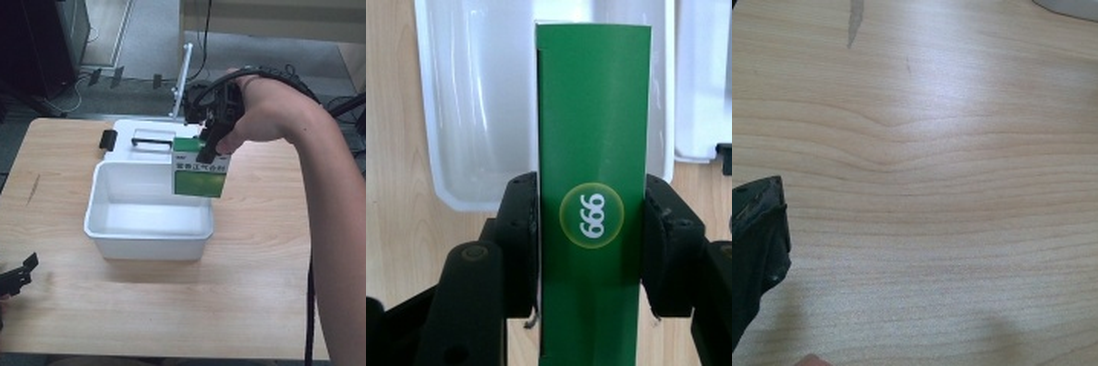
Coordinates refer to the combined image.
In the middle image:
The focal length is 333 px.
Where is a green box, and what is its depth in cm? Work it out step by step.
Location: (594, 183)
Endpoints: (540, 194), (642, 194)
Span in the image = 642 − 540 = 102 px
True span ≈ 2.6 cm
Depth = focal length × true span / span in the image = 333 × 2.6 / 102 = 8.5 cm
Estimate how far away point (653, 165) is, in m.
0.264
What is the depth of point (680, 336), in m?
0.417
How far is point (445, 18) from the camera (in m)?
0.318
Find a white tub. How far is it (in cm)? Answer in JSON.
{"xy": [462, 107], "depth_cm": 34.7}
